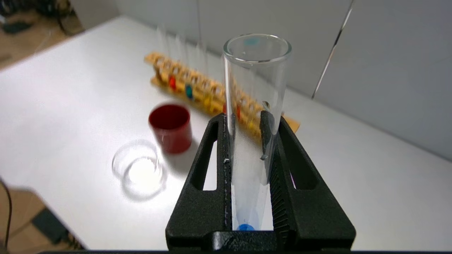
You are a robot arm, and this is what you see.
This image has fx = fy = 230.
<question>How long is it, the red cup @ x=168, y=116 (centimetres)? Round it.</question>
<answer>10</answer>
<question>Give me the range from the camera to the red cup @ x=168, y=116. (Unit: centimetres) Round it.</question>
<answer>49</answer>
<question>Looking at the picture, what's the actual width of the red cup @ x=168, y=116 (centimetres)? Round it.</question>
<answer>7</answer>
